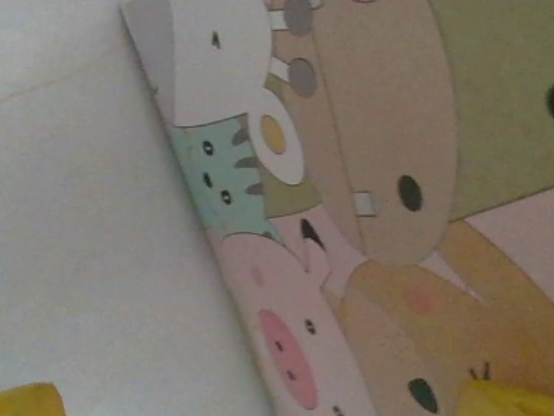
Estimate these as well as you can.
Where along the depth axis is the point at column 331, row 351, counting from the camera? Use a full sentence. The z-distance from the camera to the point at column 331, row 351 is 13.8 centimeters.
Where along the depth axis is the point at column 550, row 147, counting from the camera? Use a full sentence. The z-distance from the camera to the point at column 550, row 147 is 7.7 centimeters.
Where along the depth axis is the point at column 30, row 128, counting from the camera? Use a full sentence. The z-distance from the camera to the point at column 30, row 128 is 14.3 centimeters.
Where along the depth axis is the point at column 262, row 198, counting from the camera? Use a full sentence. The z-distance from the camera to the point at column 262, row 198 is 13.6 centimeters.
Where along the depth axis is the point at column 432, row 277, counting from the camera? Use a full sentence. The z-distance from the camera to the point at column 432, row 277 is 10.1 centimeters.
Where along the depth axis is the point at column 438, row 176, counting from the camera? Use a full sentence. The z-distance from the camera to the point at column 438, row 176 is 9.2 centimeters.
